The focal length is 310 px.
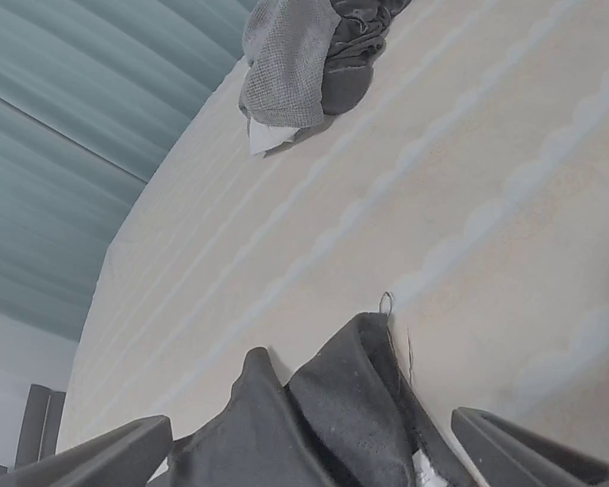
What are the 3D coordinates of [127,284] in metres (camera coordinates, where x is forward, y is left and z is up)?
(0.681, 0.431, -0.096)

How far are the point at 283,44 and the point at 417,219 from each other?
215mm

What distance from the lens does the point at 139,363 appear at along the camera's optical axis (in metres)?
0.405

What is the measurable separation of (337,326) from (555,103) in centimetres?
18.6

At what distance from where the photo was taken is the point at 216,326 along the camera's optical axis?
0.285 metres

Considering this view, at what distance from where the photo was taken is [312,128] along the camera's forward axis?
12.99 inches

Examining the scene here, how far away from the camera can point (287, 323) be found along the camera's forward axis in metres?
0.215

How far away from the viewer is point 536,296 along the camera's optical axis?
112 mm

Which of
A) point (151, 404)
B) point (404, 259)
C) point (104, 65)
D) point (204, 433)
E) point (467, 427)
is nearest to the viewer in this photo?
point (467, 427)

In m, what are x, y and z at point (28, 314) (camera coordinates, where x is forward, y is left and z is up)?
(1.950, 2.274, -0.546)

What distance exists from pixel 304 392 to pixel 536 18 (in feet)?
1.029

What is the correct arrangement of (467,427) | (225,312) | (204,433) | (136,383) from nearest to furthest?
(467,427), (204,433), (225,312), (136,383)

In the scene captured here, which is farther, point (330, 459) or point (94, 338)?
point (94, 338)

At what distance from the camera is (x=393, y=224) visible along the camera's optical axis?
189 mm

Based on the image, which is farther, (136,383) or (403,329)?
(136,383)

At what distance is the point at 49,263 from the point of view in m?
1.757

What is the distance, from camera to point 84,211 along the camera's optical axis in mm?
1603

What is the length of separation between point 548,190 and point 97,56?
171.4 cm

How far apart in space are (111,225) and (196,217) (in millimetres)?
1592

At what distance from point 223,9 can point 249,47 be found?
121.7 centimetres

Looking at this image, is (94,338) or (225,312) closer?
(225,312)

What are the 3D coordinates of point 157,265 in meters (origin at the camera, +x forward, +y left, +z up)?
(0.535, 0.271, -0.038)

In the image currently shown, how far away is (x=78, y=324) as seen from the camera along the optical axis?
7.120ft
